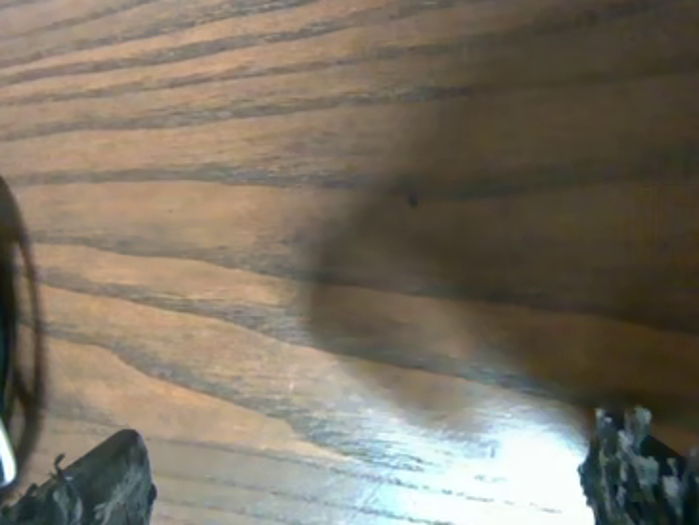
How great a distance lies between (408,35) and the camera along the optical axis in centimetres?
10.9

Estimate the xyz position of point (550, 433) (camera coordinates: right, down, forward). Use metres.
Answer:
(0.034, 0.029, 0.104)

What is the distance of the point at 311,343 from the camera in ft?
0.411

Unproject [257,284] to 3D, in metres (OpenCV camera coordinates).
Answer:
(-0.019, 0.005, 0.130)

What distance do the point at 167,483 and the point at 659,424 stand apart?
110mm

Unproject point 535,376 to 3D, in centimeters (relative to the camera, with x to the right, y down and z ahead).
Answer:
(3.1, 1.9, 10.4)

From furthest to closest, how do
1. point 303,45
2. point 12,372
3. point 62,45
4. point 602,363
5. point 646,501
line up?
point 12,372, point 62,45, point 303,45, point 602,363, point 646,501

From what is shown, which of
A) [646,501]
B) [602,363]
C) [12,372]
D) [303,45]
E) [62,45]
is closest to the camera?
[646,501]

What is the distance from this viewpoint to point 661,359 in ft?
0.312

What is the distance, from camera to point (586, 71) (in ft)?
0.315

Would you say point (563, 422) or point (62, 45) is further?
point (62, 45)

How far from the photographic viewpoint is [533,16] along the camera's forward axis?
0.099 m

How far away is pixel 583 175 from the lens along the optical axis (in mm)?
98

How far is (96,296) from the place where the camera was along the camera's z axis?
15.4 centimetres

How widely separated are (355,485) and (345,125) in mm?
71

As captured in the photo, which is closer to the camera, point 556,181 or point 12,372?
point 556,181

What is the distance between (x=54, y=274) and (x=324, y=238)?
82mm

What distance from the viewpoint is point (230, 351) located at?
13.5cm

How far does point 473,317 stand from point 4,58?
0.139 metres

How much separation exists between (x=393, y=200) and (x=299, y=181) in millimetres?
21

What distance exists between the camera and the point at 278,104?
0.404ft

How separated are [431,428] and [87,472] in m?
0.059
